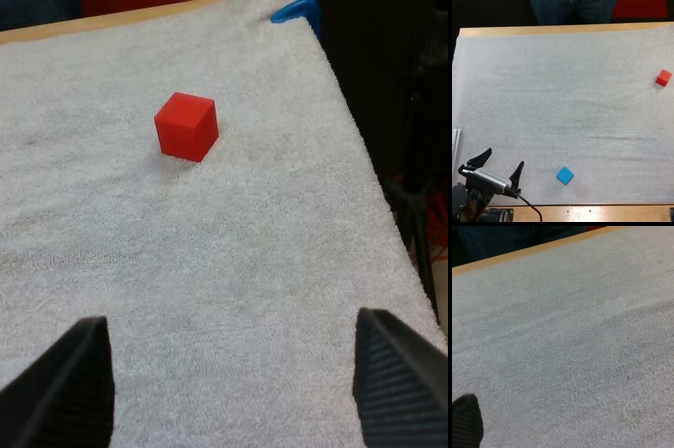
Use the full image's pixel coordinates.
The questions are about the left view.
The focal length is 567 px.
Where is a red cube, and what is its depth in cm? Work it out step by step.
Position in the image: (186, 125)
Endpoints: (179, 158), (192, 95)
Size in pixels = sqrt((192 - 179)^2 + (158 - 95)^2) = 64 px
True size ≈ 5.5 cm
Distance = focal length * true size / size in pixels = 567 * 5.5 / 64 = 48.7 cm
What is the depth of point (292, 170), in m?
0.48
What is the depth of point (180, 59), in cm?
60.7
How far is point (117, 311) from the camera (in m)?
0.40
